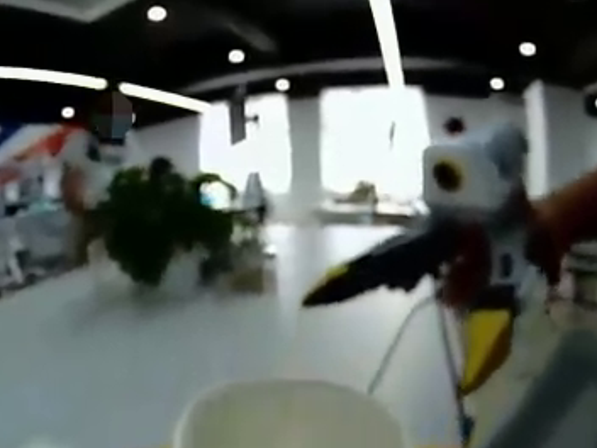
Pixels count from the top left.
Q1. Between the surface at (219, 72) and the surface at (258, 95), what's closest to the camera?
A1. surface at (219, 72)

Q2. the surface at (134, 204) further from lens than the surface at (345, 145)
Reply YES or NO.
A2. NO

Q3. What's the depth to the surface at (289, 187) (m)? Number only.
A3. 5.78

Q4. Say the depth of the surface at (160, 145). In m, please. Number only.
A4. 6.47

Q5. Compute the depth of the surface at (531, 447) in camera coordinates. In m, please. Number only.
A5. 0.20

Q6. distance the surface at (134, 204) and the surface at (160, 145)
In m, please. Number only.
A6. 6.41

